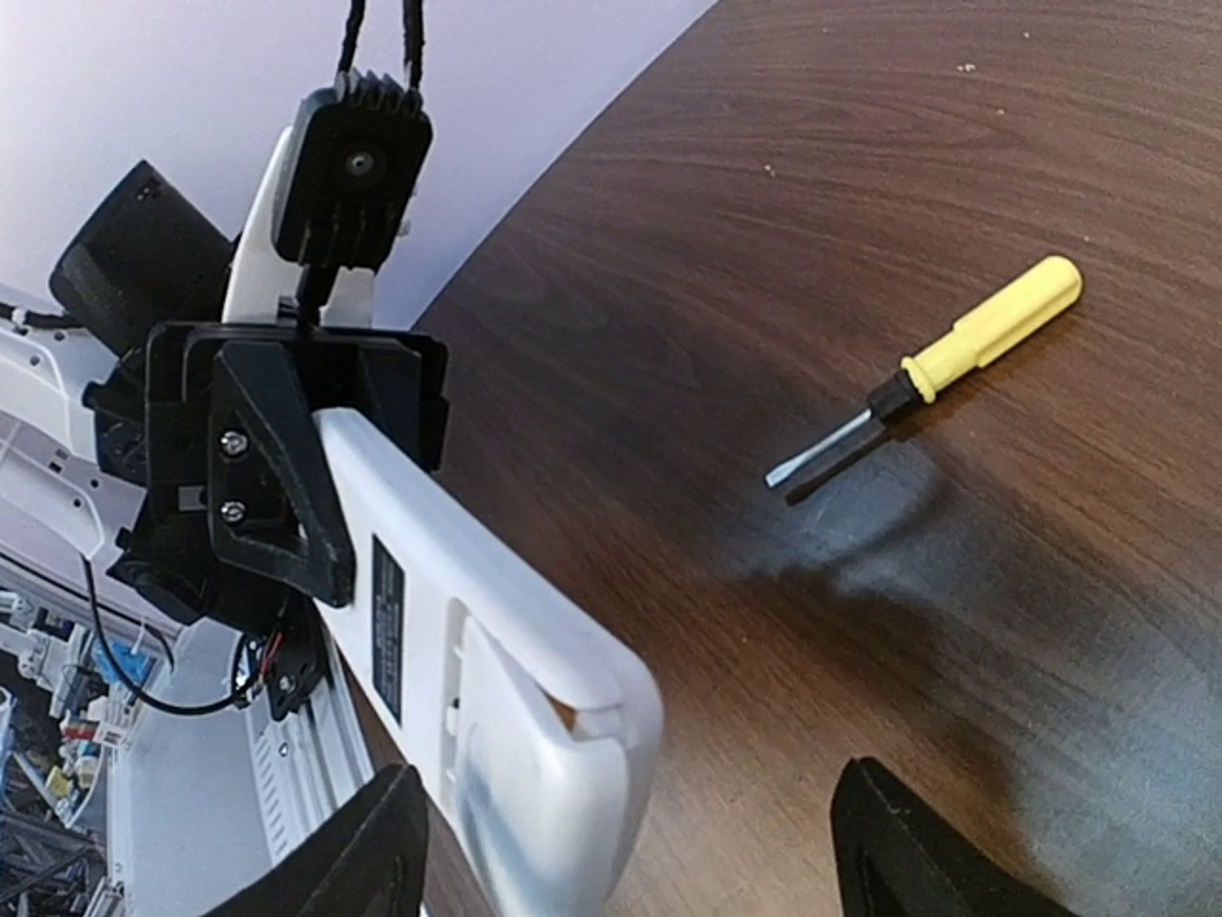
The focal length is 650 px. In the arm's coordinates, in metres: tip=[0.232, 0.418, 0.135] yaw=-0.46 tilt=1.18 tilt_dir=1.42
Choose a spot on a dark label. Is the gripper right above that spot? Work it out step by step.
Dark label: at (388, 574)
Spot straight below the gripper: (630, 801)
Offset right in the picture: about -0.030 m
Offset up in the picture: about 0.039 m
Picture right, in the arm's axes = (cos(yaw), sin(yaw)) = (cos(-0.46), sin(-0.46)) = (0.896, -0.444)
Picture up, in the arm's axes = (-sin(yaw), cos(yaw)) = (0.444, 0.896)
Move = offset right * picture right + offset up * picture up = -0.030 * (0.896, -0.444) + 0.039 * (0.444, 0.896) = (-0.010, 0.048) m
Target = tip + move = (0.232, 0.418) + (-0.010, 0.048) = (0.222, 0.466) m
Length of the move = sqrt((-0.010)^2 + 0.048^2) = 0.049 m
Lined up (within 0.02 m)? 0.049 >= 0.02, so no
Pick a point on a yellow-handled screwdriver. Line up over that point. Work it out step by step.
Yellow-handled screwdriver: at (1045, 291)
Spot straight below the gripper: (630, 801)
Offset right in the picture: about 0.115 m
Offset up in the picture: about 0.154 m
Picture right, in the arm's axes = (cos(yaw), sin(yaw)) = (cos(-0.46), sin(-0.46)) = (0.896, -0.444)
Picture up, in the arm's axes = (-sin(yaw), cos(yaw)) = (0.444, 0.896)
Move = offset right * picture right + offset up * picture up = 0.115 * (0.896, -0.444) + 0.154 * (0.444, 0.896) = (0.171, 0.087) m
Target = tip + move = (0.232, 0.418) + (0.171, 0.087) = (0.403, 0.505) m
Length of the move = sqrt(0.171^2 + 0.087^2) = 0.192 m
Lined up already (within 0.02 m)? 0.192 >= 0.02, so no
